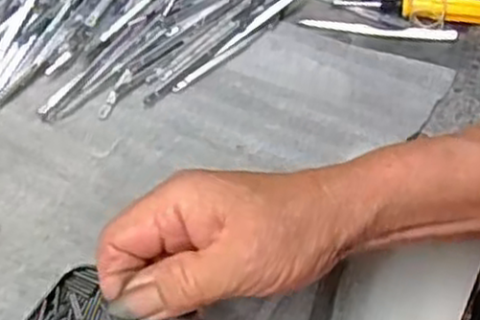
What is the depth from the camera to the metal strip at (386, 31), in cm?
50.8
